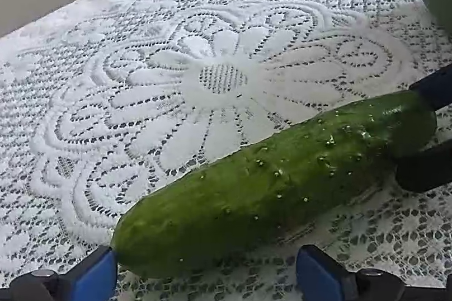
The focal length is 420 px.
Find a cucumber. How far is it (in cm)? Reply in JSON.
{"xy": [236, 203], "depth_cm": 14.6}
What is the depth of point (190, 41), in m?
0.312
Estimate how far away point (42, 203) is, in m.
0.219
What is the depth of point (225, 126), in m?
0.234
